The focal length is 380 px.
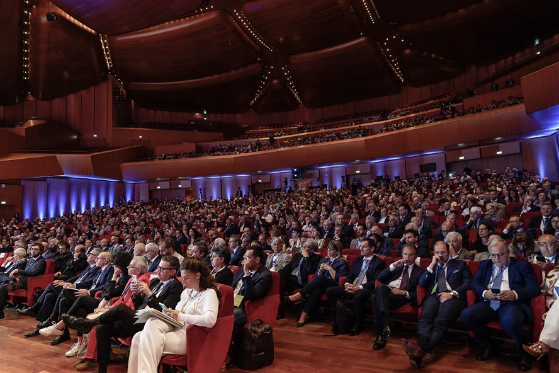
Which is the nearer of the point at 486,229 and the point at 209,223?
the point at 486,229

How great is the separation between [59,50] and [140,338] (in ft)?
46.0

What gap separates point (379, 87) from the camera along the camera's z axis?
54.6ft

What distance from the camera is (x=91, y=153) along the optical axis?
1328cm

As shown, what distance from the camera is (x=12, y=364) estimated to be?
2.34 metres

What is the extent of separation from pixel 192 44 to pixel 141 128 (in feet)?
15.8

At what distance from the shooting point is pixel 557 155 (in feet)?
34.8

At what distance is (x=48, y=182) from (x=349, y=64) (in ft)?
38.6

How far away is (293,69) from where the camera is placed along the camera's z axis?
619 inches

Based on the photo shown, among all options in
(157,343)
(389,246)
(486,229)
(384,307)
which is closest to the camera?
(157,343)

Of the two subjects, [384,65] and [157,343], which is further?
[384,65]

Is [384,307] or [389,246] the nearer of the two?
[384,307]

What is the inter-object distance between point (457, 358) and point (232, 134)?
1681 centimetres

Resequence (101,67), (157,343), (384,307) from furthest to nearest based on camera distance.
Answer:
(101,67)
(384,307)
(157,343)

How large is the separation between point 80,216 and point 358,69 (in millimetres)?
11260

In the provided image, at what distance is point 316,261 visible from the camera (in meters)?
3.61

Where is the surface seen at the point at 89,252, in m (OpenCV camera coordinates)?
(-1.94, 0.68, 3.69)

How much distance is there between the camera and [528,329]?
2280 millimetres

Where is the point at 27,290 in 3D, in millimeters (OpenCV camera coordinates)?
(-2703, 1116, 3798)

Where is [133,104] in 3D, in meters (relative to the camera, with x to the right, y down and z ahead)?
(-6.88, -3.82, 17.57)

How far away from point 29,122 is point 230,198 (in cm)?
824

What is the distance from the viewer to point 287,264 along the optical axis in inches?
142

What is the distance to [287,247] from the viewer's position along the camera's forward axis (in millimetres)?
4493
